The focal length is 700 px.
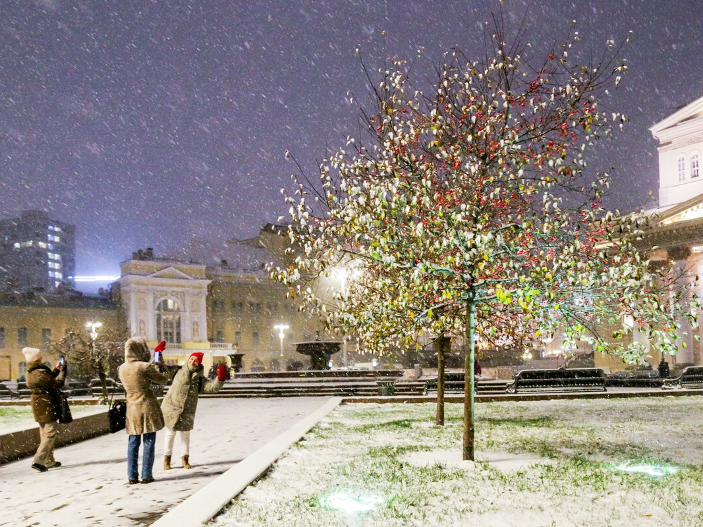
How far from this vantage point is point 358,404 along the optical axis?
838 inches

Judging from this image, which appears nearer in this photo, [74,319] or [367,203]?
[367,203]

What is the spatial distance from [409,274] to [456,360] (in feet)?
123

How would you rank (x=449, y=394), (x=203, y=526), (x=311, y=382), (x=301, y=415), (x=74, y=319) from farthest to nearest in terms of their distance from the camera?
(x=74, y=319), (x=311, y=382), (x=449, y=394), (x=301, y=415), (x=203, y=526)

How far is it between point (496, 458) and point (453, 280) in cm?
263

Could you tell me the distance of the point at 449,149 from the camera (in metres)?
11.0

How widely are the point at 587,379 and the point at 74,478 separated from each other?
1819 cm

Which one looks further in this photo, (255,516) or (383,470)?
(383,470)

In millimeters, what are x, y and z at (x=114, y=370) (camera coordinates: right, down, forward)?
(-13982, 6327, 41388)

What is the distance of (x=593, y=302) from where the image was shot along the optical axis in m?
9.25

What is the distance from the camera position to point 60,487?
867cm

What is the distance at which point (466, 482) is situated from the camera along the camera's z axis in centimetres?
757

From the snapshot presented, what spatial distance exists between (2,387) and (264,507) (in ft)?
86.5

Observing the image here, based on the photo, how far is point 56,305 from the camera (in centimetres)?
7208

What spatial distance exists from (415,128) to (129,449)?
6.56m

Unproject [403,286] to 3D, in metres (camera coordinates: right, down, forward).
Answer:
(0.68, 0.30, 9.14)

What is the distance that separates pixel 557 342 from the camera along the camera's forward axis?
65089mm

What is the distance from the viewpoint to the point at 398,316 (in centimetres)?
987

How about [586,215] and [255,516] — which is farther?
[586,215]

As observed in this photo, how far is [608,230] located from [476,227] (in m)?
2.18

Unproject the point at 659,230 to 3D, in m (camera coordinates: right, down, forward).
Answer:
(17.16, -1.85, 38.99)

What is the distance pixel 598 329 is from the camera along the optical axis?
201ft

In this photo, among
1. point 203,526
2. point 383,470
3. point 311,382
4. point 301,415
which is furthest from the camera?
point 311,382
